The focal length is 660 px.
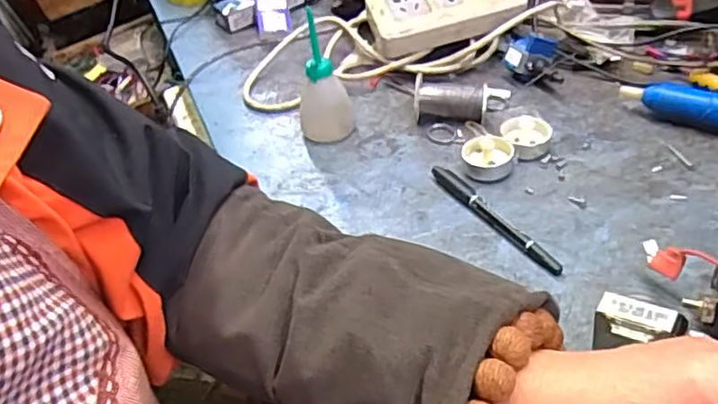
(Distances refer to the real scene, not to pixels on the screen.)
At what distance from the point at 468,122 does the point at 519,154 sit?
0.225 ft

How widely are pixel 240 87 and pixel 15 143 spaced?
491 mm

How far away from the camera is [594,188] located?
49.8 cm

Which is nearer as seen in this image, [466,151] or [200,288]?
[200,288]

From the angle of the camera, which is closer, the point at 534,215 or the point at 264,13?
the point at 534,215

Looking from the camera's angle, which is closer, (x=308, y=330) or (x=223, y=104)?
(x=308, y=330)

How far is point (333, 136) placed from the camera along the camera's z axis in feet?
1.948

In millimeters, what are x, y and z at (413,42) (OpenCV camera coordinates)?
(53, -157, 648)

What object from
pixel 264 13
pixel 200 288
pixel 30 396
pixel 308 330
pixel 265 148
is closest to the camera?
pixel 30 396

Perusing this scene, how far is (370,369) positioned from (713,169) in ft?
1.154

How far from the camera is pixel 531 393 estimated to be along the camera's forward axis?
0.274m

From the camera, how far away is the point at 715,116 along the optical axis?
52.7cm

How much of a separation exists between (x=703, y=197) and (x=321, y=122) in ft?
1.029

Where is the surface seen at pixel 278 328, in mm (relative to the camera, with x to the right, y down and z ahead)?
(-41, 64, 333)

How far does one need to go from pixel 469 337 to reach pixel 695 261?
0.219m

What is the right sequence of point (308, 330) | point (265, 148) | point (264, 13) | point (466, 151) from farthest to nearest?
point (264, 13), point (265, 148), point (466, 151), point (308, 330)

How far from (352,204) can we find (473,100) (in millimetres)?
150

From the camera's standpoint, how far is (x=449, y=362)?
283 millimetres

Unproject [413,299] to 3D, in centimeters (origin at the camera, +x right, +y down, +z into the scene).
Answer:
(2.6, 4.7, 31.2)

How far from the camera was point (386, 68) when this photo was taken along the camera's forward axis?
65.5 cm

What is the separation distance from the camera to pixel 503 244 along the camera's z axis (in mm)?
461

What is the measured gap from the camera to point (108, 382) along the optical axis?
0.937 ft

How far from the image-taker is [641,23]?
0.658m
